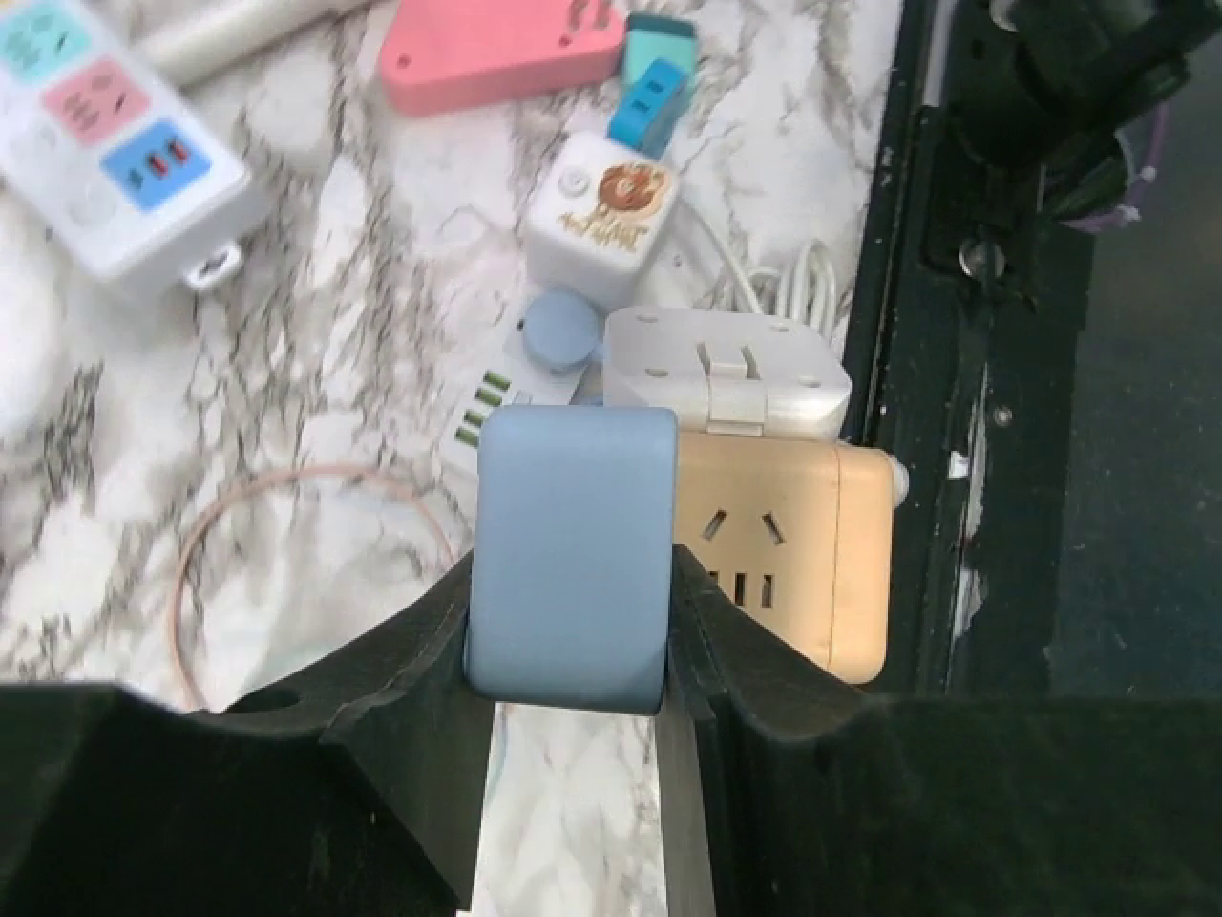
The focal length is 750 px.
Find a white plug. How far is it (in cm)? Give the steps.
Position in the image: (600, 214)
Edges: (568, 286), (627, 147)
Apparent size = sqrt((627 - 568)^2 + (286 - 147)^2) = 151 px
Physical size: about 7.1 cm
Distance from the camera = focal length * physical size / apparent size = 750 * 7.1 / 151 = 35.3 cm
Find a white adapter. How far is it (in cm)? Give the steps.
Position in the image: (739, 373)
Edges: (604, 363), (851, 383)
Apparent size = sqrt((851 - 604)^2 + (383 - 363)^2) = 248 px
Physical size: about 6.6 cm
Distance from the camera = focal length * physical size / apparent size = 750 * 6.6 / 248 = 20.0 cm
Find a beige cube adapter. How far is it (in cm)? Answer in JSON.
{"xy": [783, 516], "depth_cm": 17.3}
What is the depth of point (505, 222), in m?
0.413
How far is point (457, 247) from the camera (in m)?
0.406
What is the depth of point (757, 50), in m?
0.459
